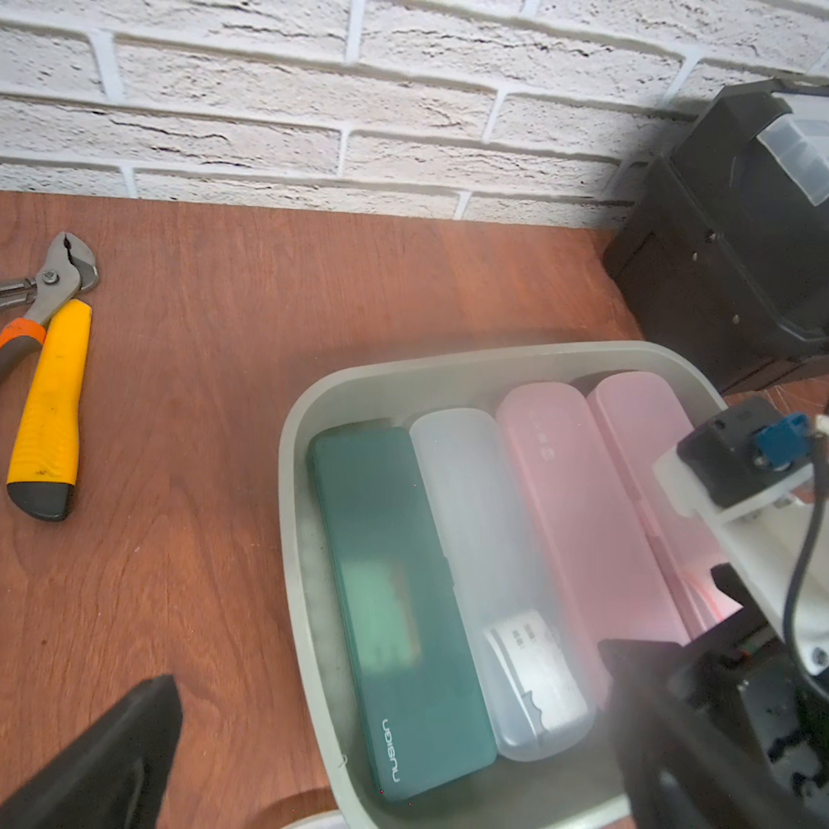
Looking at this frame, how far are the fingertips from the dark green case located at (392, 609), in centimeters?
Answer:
19.3 cm
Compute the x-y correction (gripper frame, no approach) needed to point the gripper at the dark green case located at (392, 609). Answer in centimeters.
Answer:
0.5 cm left, then 13.2 cm down
